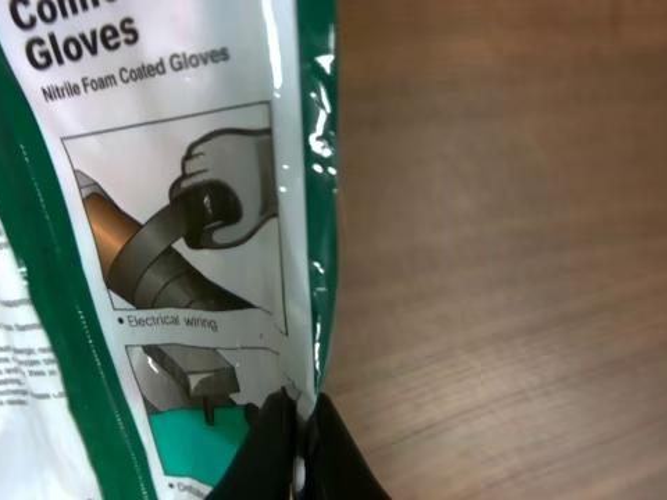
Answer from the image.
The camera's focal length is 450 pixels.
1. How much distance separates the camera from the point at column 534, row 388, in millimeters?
The point at column 534, row 388 sits about 231 mm away.
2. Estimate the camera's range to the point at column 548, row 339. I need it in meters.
0.231 m.
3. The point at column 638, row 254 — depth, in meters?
0.247 m, roughly.
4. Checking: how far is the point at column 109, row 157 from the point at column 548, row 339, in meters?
About 0.214 m.
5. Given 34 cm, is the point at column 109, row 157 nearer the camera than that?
Yes.
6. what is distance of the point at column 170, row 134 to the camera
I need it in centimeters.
15.4 cm.
